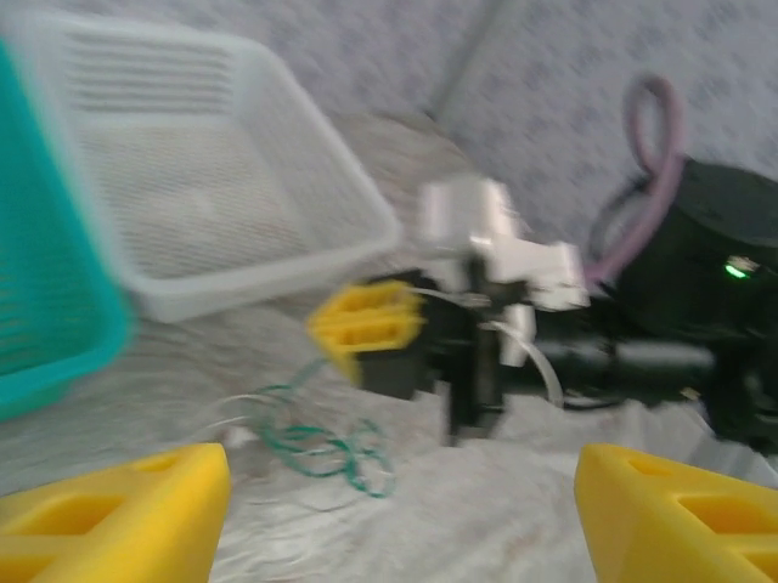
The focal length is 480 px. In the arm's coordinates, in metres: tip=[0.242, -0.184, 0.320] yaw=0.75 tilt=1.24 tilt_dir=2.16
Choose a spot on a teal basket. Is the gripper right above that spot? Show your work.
Teal basket: at (63, 312)
Spot straight below the gripper: below the picture
Offset right in the picture ~ -0.159 m
Offset up in the picture ~ 0.189 m
Picture right, in the arm's axes = (cos(yaw), sin(yaw)) = (cos(0.75), sin(0.75)) = (0.732, 0.682)
Picture up, in the arm's axes = (-sin(yaw), cos(yaw)) = (-0.682, 0.732)
Move = offset right * picture right + offset up * picture up = -0.159 * (0.732, 0.682) + 0.189 * (-0.682, 0.732) = (-0.245, 0.030) m
Goal = tip + move = (0.242, -0.184) + (-0.245, 0.030) = (-0.003, -0.154) m
Length of the move = sqrt((-0.245)**2 + 0.030**2) = 0.247 m
Lined up (within 0.02 m)? 0.247 >= 0.02, so no
